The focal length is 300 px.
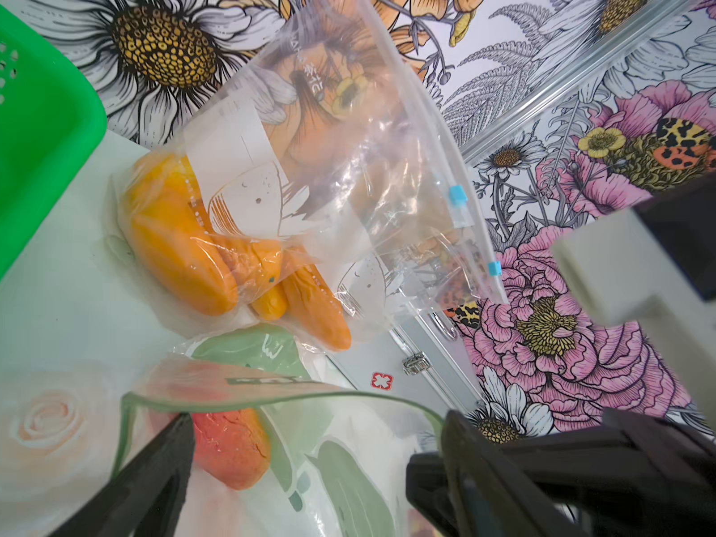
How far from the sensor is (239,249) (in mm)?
274

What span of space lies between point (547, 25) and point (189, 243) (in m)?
0.66

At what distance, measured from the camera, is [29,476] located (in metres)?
0.16

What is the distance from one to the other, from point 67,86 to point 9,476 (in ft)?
0.86

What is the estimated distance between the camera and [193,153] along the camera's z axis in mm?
256

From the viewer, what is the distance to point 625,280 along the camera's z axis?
0.344 ft

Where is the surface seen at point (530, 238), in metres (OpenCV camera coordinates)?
(0.346, -0.059, 0.660)

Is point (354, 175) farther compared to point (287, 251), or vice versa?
point (287, 251)

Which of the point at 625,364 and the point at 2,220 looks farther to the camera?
the point at 625,364

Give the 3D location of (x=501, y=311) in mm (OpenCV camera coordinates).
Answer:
(290, 82, 663)

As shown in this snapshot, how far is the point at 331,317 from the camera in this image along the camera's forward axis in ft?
1.25

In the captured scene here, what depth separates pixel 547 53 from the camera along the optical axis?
600 mm

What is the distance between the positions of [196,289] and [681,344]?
30.7cm

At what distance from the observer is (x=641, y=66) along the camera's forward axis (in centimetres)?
62.1

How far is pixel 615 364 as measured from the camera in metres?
0.57

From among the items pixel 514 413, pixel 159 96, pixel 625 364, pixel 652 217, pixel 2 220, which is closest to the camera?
pixel 652 217

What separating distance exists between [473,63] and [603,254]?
0.55 m
